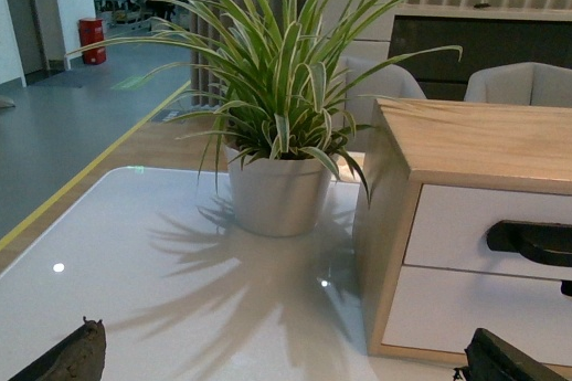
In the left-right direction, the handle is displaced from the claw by 0.233 m right.
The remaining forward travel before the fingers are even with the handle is 0.224 m.
